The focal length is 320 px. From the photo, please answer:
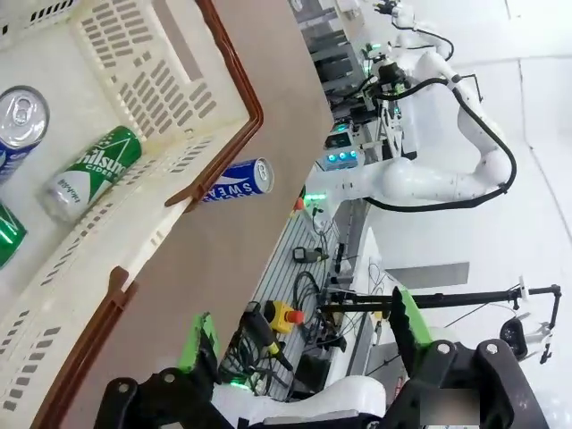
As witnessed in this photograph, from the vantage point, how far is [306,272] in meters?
1.124

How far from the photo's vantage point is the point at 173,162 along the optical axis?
32.5 cm

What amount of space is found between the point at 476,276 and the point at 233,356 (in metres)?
3.014

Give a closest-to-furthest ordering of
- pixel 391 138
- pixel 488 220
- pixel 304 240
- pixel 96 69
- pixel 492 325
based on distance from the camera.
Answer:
pixel 96 69, pixel 304 240, pixel 492 325, pixel 391 138, pixel 488 220

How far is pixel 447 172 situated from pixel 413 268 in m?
0.435

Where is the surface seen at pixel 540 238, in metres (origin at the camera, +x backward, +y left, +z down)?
(-2.682, -2.672, 0.189)

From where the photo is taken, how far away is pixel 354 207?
13.129 ft

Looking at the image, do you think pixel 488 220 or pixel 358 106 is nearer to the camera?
pixel 358 106

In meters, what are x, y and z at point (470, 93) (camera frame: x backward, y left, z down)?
(-0.888, -0.601, -0.416)

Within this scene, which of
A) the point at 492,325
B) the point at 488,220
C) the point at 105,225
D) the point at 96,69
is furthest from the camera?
the point at 488,220

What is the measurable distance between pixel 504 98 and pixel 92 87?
4.740 metres

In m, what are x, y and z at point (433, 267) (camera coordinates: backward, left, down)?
(-1.152, -0.559, 0.182)

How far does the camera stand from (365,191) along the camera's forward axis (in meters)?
1.061

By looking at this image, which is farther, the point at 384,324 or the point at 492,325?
the point at 492,325

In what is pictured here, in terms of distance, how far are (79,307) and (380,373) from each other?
132.9cm

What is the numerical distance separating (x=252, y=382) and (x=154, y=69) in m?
0.659

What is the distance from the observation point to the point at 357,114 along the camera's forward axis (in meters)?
2.896

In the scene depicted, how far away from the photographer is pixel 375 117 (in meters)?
2.863

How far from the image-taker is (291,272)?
105.2 cm

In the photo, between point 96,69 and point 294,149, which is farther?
point 294,149

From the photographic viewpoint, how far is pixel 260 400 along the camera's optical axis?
58.8 cm

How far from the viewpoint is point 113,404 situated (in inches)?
3.12

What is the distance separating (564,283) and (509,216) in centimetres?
108.7
